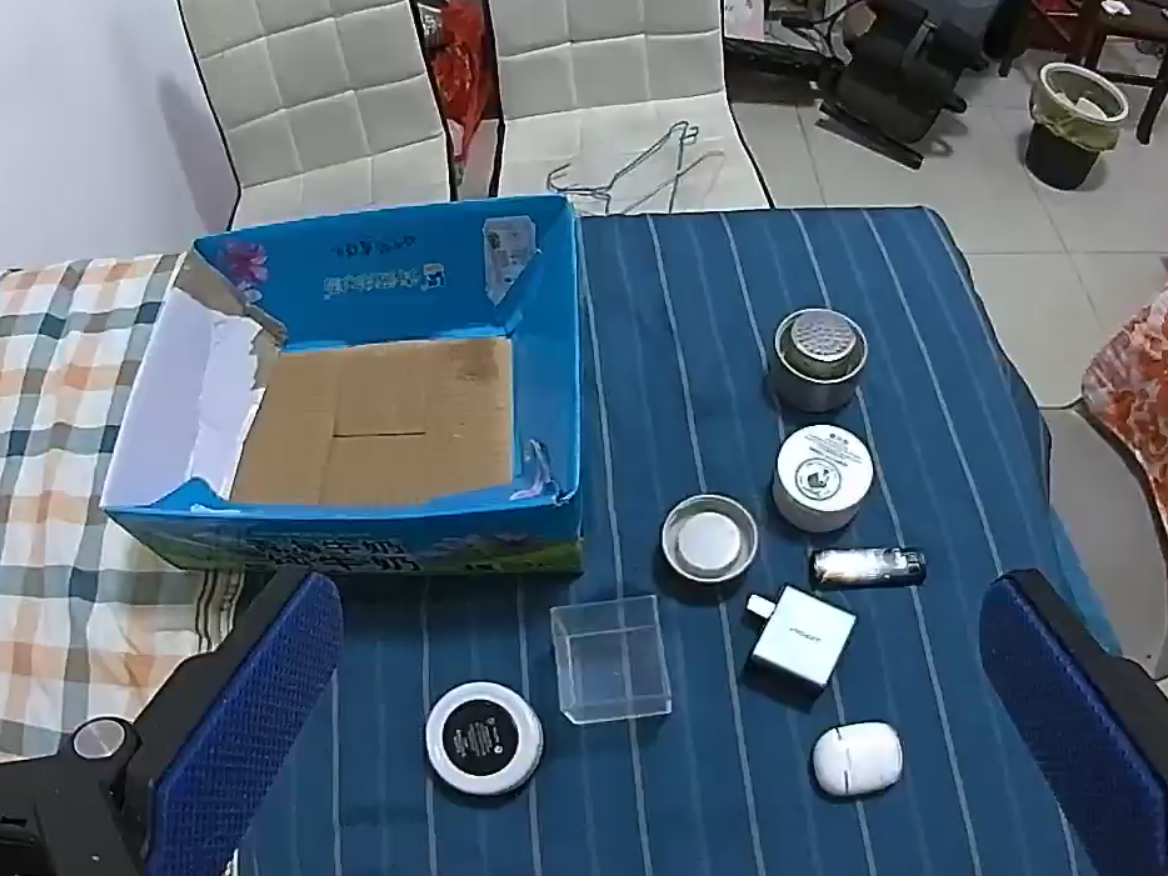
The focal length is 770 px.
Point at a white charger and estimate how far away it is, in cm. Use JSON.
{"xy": [797, 642], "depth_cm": 46.3}
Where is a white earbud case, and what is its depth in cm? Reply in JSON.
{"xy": [854, 756], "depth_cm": 42.2}
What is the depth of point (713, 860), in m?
0.402
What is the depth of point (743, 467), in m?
0.569
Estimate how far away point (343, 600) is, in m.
0.505
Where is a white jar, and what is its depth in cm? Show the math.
Location: (825, 477)
Edges: (797, 529), (842, 430)
Size in the image = sqrt((842 - 797)**2 + (529 - 430)**2) = 109 px
Actual size ~ 7.8 cm
Distance = focal length * actual size / size in the image = 770 * 7.8 / 109 = 55.1 cm
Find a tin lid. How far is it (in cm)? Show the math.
Location: (712, 534)
Edges: (660, 536), (756, 543)
Size in the image = sqrt((756 - 660)**2 + (543 - 536)**2) = 96 px
Actual size ~ 6.6 cm
Distance = focal length * actual size / size in the image = 770 * 6.6 / 96 = 52.9 cm
